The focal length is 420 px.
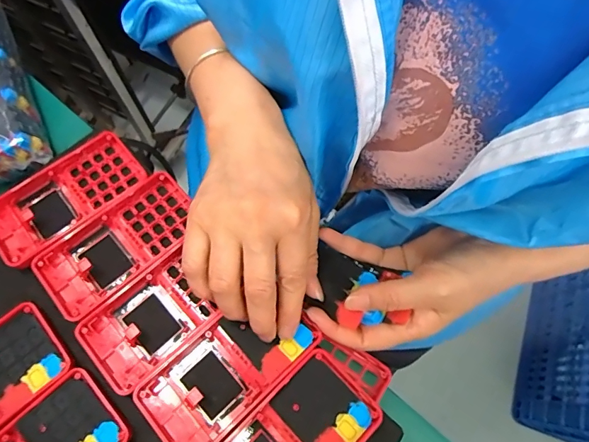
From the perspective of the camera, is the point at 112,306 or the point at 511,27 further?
the point at 112,306

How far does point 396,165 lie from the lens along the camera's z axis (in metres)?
0.26

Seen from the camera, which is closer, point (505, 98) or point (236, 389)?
point (505, 98)

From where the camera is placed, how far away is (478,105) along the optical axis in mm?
204

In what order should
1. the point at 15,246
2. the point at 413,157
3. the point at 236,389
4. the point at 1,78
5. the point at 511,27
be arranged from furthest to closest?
the point at 1,78
the point at 15,246
the point at 236,389
the point at 413,157
the point at 511,27

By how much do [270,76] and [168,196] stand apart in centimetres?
12.6

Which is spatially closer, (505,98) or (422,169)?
(505,98)

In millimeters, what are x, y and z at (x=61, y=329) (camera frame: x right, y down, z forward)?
(-167, 78, 290)

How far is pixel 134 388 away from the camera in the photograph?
26.9 centimetres

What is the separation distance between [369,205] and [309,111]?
0.12m

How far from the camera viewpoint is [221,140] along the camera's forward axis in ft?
0.94

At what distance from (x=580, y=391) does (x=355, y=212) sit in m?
0.74

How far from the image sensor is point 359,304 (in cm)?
28.2

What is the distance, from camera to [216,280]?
0.816 ft

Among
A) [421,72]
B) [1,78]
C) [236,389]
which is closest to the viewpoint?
[421,72]

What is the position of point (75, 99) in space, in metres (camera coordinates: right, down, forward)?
(-0.584, -0.323, 1.079)

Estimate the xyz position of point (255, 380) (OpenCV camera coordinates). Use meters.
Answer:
(-0.026, 0.108, 0.281)

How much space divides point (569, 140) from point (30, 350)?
0.34 meters

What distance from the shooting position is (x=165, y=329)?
0.969ft

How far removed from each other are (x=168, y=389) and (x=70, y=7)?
67.9 cm

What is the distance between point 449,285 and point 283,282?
0.11m

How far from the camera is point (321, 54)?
217 millimetres

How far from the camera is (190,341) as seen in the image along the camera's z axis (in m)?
0.28
